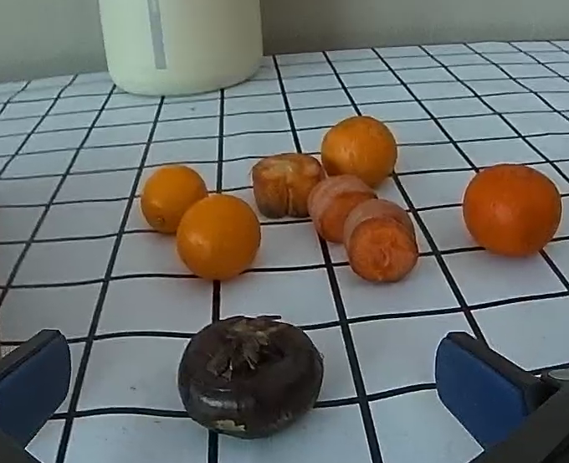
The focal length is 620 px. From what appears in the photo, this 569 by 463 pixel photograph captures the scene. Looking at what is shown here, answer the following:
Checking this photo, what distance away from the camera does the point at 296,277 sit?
0.254m

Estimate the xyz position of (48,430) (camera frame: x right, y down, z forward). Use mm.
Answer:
(-74, 64, 182)

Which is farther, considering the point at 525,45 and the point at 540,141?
the point at 525,45

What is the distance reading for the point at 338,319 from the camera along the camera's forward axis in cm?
22.8

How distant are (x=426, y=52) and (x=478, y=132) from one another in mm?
201

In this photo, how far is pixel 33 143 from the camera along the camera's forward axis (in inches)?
15.97

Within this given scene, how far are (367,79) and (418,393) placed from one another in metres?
0.336

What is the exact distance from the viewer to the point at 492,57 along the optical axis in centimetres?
52.5

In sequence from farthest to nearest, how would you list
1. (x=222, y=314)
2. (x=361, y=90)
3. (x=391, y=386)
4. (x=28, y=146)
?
(x=361, y=90) → (x=28, y=146) → (x=222, y=314) → (x=391, y=386)

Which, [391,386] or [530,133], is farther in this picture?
[530,133]

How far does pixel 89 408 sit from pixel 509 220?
17.2cm

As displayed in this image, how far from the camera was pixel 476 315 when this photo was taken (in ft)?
0.737

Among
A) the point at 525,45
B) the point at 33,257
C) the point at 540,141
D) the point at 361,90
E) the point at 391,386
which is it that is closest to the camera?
the point at 391,386

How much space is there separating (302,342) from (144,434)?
0.056 m

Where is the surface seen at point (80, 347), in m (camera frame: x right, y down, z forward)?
(-0.074, 0.043, 0.219)

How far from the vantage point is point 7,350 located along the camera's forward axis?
0.218 meters

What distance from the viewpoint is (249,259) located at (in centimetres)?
25.1

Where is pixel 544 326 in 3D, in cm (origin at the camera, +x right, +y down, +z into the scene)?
(9.5, 3.6, 21.4)

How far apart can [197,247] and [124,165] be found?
0.144m

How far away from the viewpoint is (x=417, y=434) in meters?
0.178

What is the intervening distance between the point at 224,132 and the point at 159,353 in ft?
0.702

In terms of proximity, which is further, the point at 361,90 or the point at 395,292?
the point at 361,90

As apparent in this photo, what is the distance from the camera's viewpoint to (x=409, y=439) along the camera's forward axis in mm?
176
